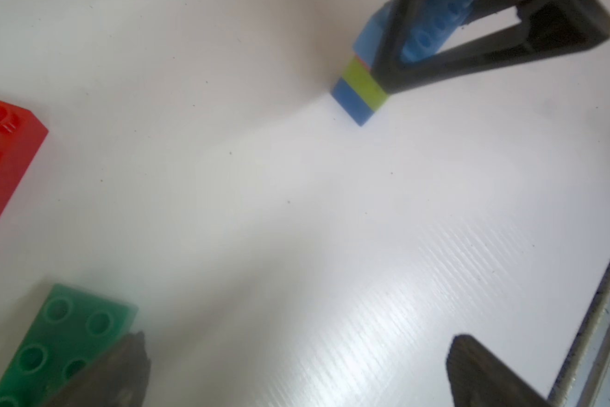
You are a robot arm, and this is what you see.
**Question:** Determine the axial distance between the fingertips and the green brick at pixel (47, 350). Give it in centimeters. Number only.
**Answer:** 1.3

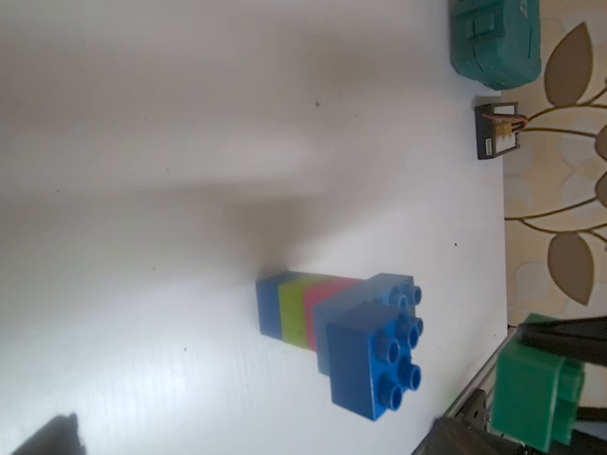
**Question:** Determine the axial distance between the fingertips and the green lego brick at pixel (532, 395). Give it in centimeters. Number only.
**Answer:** 3.7

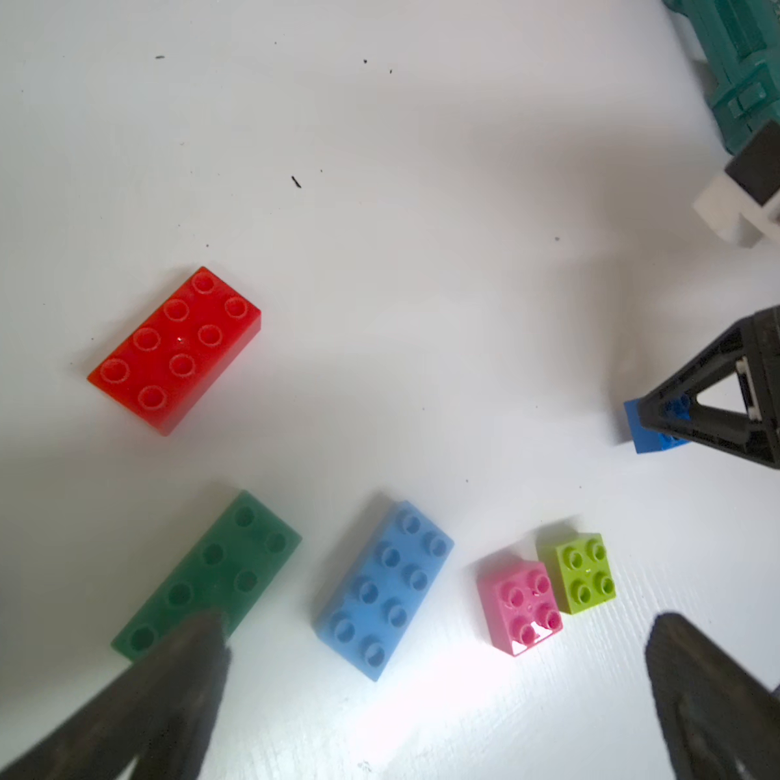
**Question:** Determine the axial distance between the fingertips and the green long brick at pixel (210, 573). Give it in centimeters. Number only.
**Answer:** 5.5

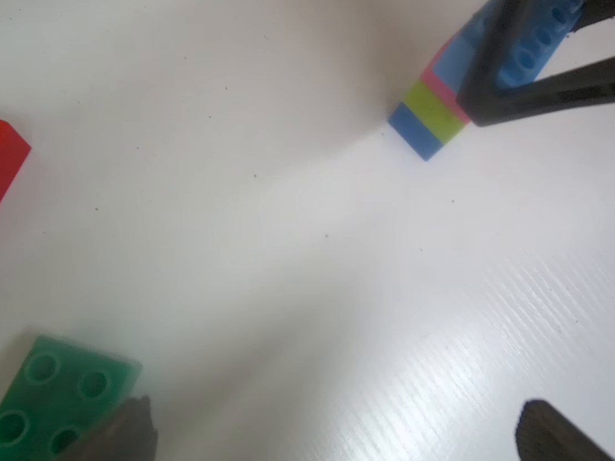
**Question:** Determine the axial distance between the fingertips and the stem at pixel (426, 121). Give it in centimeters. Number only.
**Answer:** 12.2

